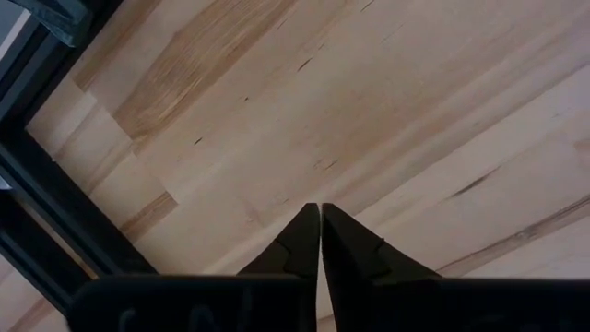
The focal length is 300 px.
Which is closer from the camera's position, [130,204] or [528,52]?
[528,52]

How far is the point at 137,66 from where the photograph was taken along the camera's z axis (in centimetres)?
17.9

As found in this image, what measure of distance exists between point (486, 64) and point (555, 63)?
0.030 metres

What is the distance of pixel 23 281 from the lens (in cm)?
24.9

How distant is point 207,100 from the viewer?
0.177 meters

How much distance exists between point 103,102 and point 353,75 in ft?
0.515

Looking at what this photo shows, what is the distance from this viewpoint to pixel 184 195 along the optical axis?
19.7 cm

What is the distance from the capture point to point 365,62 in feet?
0.512

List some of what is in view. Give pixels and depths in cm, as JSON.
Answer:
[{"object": "table", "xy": [318, 175], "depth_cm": 17.7}]

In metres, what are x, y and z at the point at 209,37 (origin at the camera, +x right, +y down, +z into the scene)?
(-0.049, -0.074, 0.167)

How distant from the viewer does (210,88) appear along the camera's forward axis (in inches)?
6.87

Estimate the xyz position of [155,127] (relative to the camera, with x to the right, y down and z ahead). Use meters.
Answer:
(-0.089, -0.026, 0.188)

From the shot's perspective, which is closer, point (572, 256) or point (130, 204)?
point (572, 256)

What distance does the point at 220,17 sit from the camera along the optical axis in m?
0.163

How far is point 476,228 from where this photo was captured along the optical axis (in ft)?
0.552

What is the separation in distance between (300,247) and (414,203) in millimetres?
120

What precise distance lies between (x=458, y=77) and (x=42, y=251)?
304mm
